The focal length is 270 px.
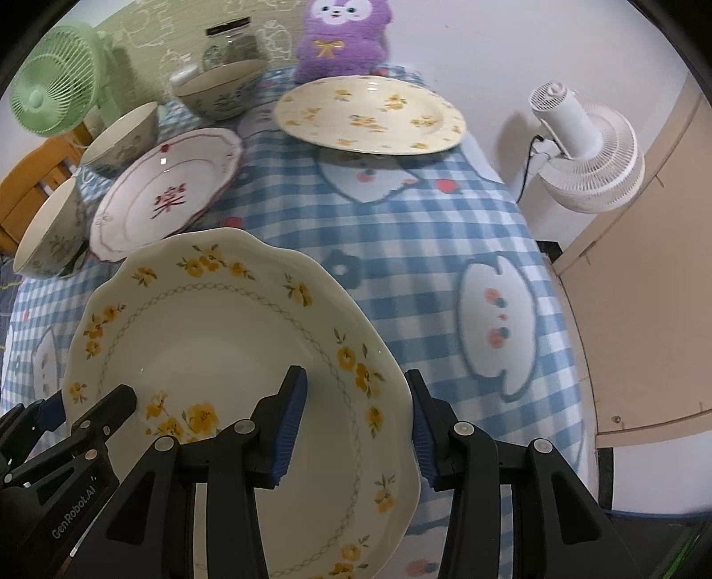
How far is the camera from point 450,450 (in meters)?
0.071

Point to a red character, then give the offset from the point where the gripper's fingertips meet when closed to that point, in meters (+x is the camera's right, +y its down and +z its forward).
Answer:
(164, 200), offset (-0.191, -0.142, 0.083)

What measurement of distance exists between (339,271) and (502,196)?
18.0 cm

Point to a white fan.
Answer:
(583, 147)

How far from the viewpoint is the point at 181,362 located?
0.131 metres

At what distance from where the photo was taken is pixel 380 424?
0.100 metres

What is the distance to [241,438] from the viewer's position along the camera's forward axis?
0.069 metres

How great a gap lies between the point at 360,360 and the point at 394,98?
33.5cm

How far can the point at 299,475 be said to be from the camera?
0.373 ft

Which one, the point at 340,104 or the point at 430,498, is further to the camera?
the point at 340,104

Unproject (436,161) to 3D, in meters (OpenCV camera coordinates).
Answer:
(0.084, -0.147, 0.243)

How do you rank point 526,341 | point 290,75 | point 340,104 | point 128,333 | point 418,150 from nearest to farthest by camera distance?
1. point 128,333
2. point 526,341
3. point 418,150
4. point 340,104
5. point 290,75

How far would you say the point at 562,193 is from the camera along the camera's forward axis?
402 millimetres

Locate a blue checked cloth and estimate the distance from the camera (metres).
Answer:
[423, 232], 0.201 metres

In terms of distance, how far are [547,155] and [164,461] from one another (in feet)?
2.188

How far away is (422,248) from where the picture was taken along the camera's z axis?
0.195m

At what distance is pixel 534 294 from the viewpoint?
183mm

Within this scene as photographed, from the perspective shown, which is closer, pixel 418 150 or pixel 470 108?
pixel 418 150

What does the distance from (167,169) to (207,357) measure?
0.243 metres

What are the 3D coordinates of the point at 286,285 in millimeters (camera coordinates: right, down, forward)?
(-31, -9, 122)
